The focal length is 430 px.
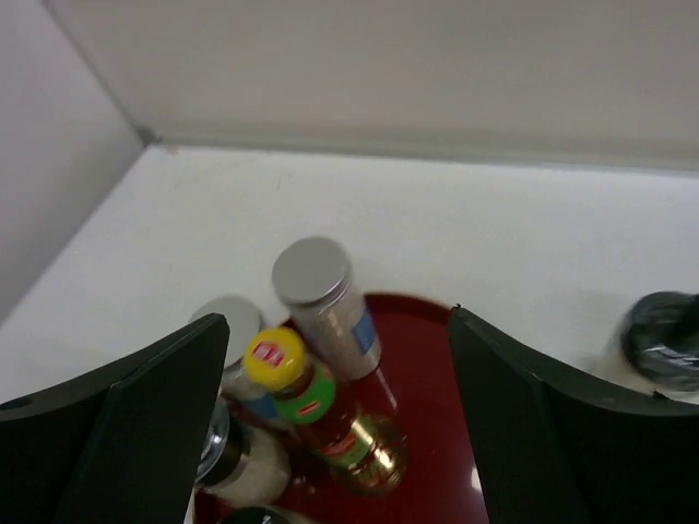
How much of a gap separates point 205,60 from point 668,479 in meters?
0.679

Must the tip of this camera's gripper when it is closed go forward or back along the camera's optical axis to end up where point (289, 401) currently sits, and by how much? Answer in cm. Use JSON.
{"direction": "forward", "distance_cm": 10.0}

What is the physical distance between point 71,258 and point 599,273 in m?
0.684

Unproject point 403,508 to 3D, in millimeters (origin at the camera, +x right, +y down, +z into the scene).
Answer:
(42, 194, 341)

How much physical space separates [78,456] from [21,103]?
0.737 metres

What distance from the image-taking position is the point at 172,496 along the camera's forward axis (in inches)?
4.02

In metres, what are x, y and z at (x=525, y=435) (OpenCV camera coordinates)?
(0.033, 0.032, 0.082)

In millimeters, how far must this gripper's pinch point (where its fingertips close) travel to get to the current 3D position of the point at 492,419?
63

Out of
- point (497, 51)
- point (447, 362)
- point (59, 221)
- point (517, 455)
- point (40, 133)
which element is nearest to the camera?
point (517, 455)

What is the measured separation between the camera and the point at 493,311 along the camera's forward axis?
42.8 centimetres

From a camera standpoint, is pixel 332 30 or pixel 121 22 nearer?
pixel 332 30

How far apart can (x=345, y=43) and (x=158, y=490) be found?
0.520 meters

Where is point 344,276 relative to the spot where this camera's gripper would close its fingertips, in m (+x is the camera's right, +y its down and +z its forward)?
(0.000, -0.012, 0.154)

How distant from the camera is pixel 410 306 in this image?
0.433 m

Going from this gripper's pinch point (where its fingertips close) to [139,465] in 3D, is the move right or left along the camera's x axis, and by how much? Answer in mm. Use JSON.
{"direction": "left", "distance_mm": 38}

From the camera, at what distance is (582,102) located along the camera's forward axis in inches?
18.61

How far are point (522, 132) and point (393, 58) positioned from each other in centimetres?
18.4

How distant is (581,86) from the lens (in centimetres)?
45.9

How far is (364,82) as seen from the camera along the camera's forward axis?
546 mm

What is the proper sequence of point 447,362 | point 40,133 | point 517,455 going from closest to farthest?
point 517,455 < point 447,362 < point 40,133

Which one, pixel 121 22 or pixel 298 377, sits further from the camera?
pixel 121 22

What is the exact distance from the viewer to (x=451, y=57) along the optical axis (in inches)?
18.85

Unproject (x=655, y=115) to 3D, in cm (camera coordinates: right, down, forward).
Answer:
(32.9, -16.3, 45.8)

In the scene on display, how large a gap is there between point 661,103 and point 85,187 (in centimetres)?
82.2

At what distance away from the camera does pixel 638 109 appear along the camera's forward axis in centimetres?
46.0

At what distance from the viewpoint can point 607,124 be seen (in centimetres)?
48.6

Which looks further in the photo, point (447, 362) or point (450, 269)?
point (450, 269)
